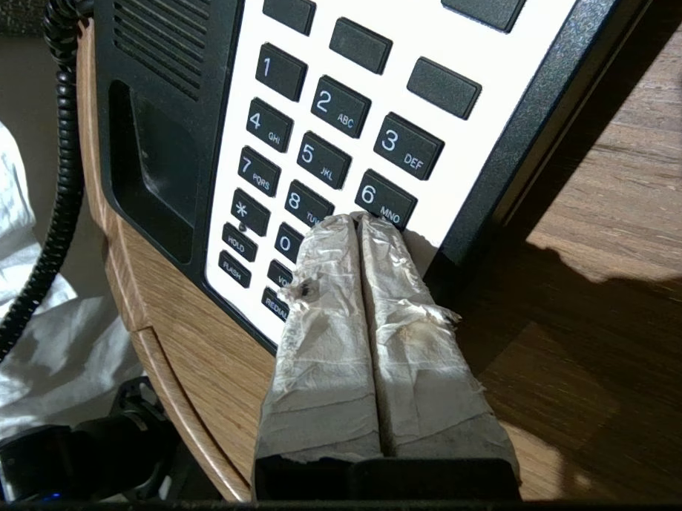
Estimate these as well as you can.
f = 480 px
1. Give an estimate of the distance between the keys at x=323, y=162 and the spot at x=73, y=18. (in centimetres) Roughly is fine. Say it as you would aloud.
Seventeen centimetres
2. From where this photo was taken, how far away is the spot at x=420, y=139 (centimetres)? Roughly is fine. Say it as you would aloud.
Ten centimetres
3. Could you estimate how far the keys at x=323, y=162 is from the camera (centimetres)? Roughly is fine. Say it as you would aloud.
Eleven centimetres
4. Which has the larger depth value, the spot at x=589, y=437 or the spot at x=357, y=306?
The spot at x=589, y=437
